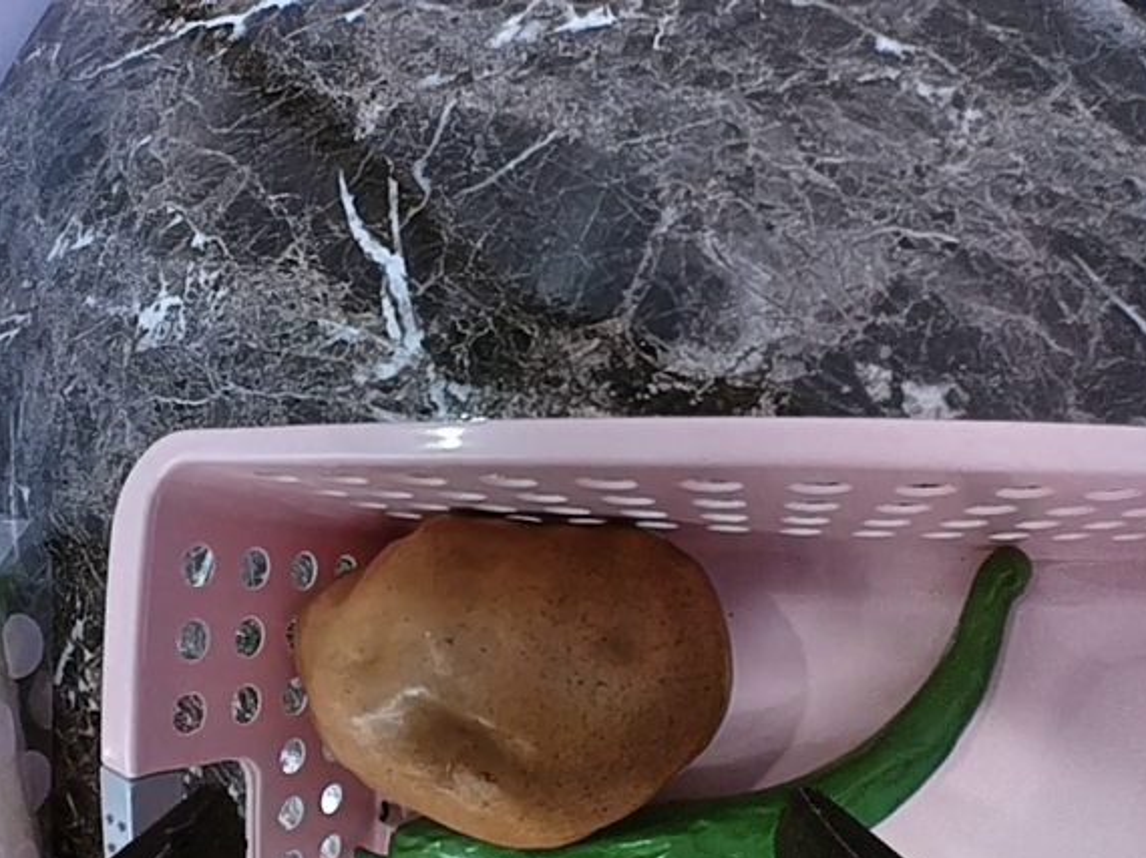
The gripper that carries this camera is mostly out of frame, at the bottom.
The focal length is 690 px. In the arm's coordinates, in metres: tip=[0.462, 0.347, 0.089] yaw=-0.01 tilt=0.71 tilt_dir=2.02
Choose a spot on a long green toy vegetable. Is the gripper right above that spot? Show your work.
Long green toy vegetable: at (668, 854)
Where the gripper would land: (548, 801)
Offset right in the image ≈ 0.017 m
Offset up in the image ≈ -0.018 m
Image right, in the arm's axes = (cos(yaw), sin(yaw)) = (cos(-0.01), sin(-0.01)) = (1.000, -0.010)
Image up, in the arm's axes = (-sin(yaw), cos(yaw)) = (0.010, 1.000)
Move = offset right × image right + offset up × image up = 0.017 × (1.000, -0.010) + (-0.018) × (0.010, 1.000) = (0.017, -0.018) m
Target = tip + move = (0.462, 0.347) + (0.017, -0.018) = (0.479, 0.329) m
Distance to move = √(0.017² + (-0.018)²) = 0.025 m
Lined up (within 0.02 m)? 0.025 ≥ 0.02, so no
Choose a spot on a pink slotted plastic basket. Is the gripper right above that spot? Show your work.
Pink slotted plastic basket: at (1038, 782)
Where the gripper would land: (548, 801)
Offset right in the image ≈ 0.104 m
Offset up in the image ≈ -0.014 m (as if seen from straight overhead; perspective puts the point's pixel above the landing spot)
Image right, in the arm's axes = (cos(yaw), sin(yaw)) = (cos(-0.01), sin(-0.01)) = (1.000, -0.010)
Image up, in the arm's axes = (-sin(yaw), cos(yaw)) = (0.010, 1.000)
Move = offset right × image right + offset up × image up = 0.104 × (1.000, -0.010) + (-0.014) × (0.010, 1.000) = (0.104, -0.015) m
Target = tip + move = (0.462, 0.347) + (0.104, -0.015) = (0.566, 0.332) m
Distance to move = √(0.104² + (-0.015)²) = 0.105 m
Lined up (within 0.02 m)? 0.105 ≥ 0.02, so no
